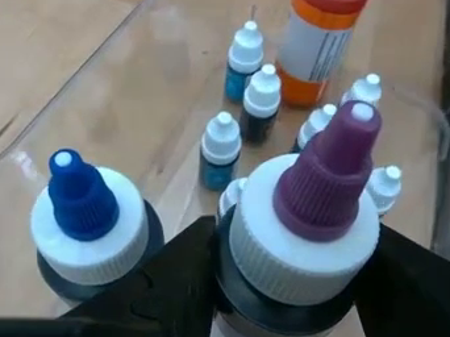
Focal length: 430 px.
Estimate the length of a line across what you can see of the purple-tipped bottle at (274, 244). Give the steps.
Physical size ~ 3.1 cm
Opposite edges: (220, 240), (372, 254)
Size in pixels = sqrt((372 - 220)**2 + (254 - 240)**2) = 153 px
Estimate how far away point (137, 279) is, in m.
0.07
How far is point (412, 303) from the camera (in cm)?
6.5
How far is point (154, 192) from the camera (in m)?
0.21
